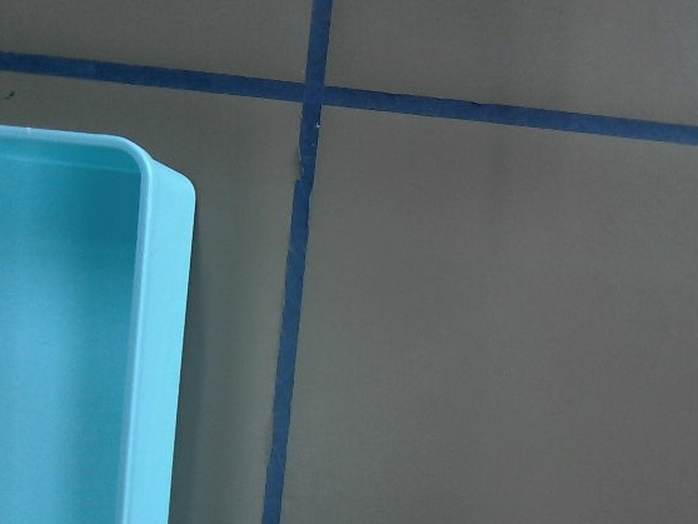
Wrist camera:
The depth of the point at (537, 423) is 33.4 cm.
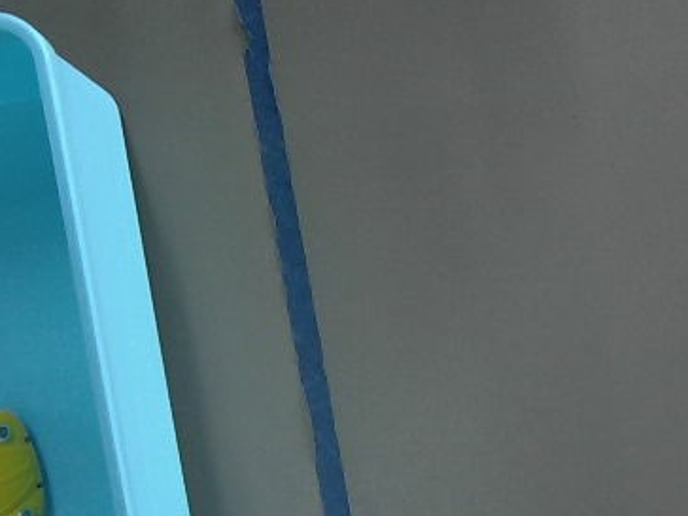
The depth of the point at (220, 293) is 34.7 cm.
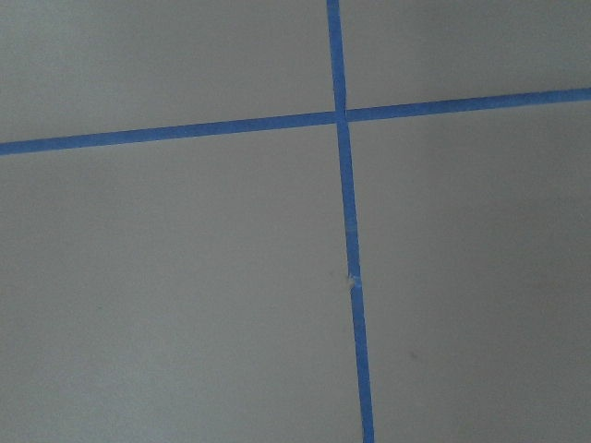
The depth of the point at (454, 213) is 35.0 cm.
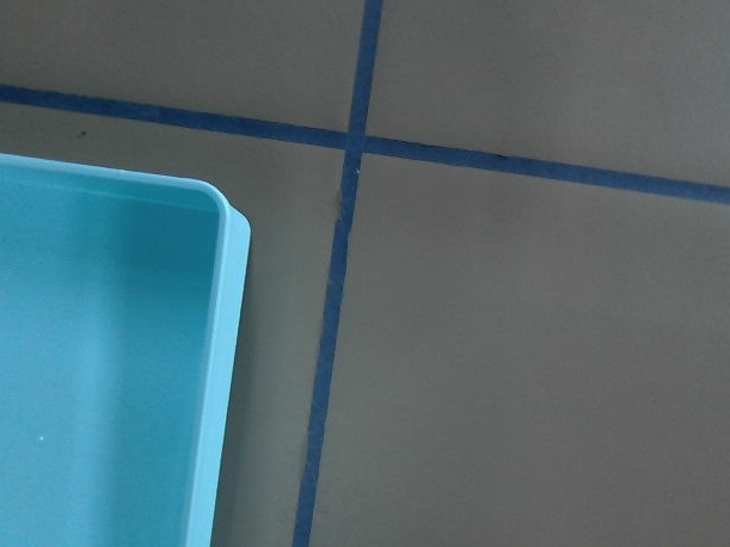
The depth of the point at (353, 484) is 34.8 cm.
